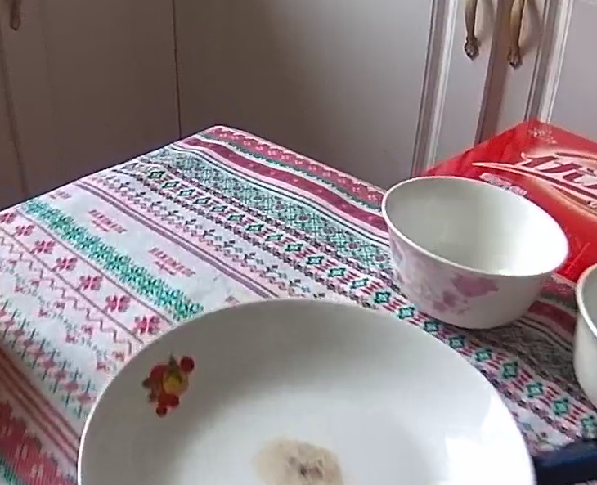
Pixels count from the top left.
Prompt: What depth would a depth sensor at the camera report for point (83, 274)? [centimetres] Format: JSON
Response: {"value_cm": 36.1}

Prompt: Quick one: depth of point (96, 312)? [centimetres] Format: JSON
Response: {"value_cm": 33.0}

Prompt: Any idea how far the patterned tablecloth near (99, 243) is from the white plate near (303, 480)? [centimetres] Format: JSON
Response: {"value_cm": 22.2}

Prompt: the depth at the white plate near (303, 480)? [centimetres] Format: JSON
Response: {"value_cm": 24.7}

